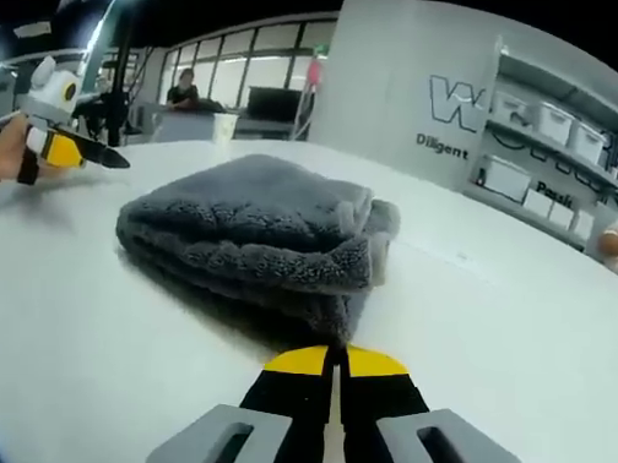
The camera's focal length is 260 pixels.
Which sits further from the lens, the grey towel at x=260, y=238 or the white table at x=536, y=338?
white table
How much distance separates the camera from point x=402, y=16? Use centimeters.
188.5
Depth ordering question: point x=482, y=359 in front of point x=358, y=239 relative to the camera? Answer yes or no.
no
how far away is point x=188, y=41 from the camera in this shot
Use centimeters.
438.0
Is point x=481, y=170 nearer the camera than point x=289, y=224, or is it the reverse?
point x=289, y=224
